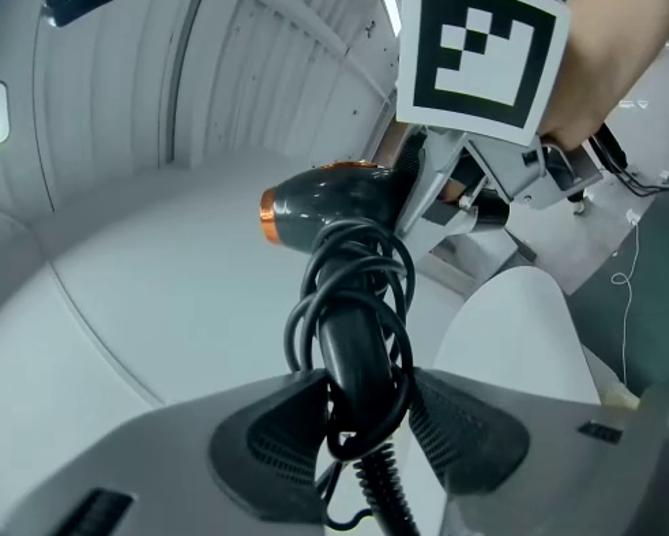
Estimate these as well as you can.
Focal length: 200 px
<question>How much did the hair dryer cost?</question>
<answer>Can't tell from the photo</answer>
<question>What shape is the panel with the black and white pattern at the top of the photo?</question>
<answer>Roughly square</answer>
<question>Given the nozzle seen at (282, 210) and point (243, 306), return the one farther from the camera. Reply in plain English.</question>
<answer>Of the two, the nozzle seen at (282, 210) and point (243, 306), the farther is point (243, 306).</answer>
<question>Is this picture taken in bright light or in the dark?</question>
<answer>The scene is brightly lit, so most things are easy to see.</answer>
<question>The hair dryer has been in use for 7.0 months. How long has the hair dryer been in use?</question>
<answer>7.0 months</answer>
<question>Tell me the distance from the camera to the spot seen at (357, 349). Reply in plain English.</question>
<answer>The spot seen at (357, 349) is at a depth of 3.6 inches.</answer>
